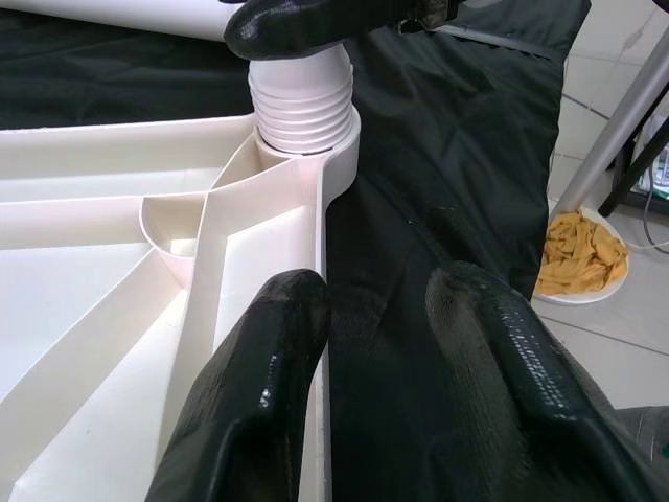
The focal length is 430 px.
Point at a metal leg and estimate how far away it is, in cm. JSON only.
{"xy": [651, 81], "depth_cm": 67.5}
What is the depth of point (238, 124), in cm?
22.7
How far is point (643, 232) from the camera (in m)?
0.93
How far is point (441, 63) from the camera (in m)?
0.33
